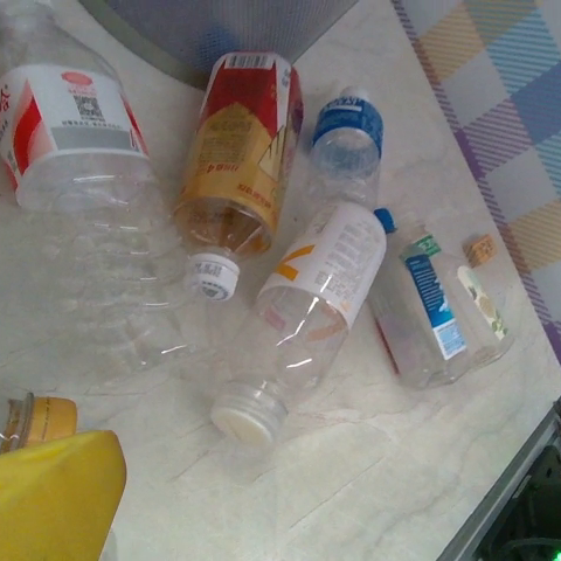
fingertips—the yellow cap at [54, 414] distance? A rough figure will do.
Approximately 155 mm
fingertips—the red-and-white label at [50, 110] distance? A rough figure will do.
Approximately 219 mm
fingertips—the white cap at [214, 274] distance? A rough figure will do.
Approximately 192 mm
